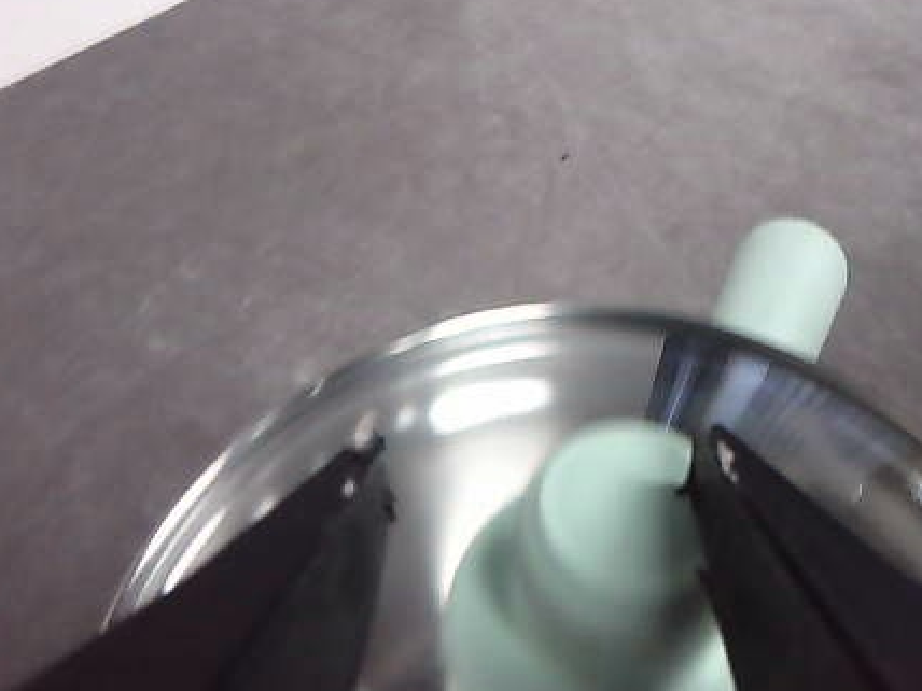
How far is the lid from me, looking through this camera, in mm? Format: JSON
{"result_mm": 214}

In this wrist-cam shot, is the lid on the left or the right side of the fingers? Format: JSON
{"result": "left"}

